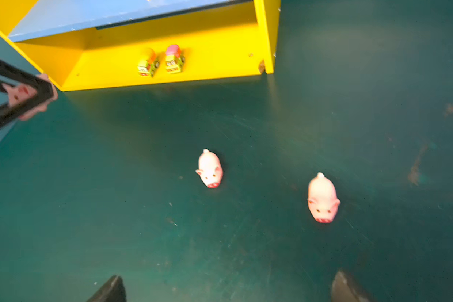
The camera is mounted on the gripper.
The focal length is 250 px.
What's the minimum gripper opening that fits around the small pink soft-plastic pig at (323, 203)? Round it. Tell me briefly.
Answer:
About 3 centimeters.
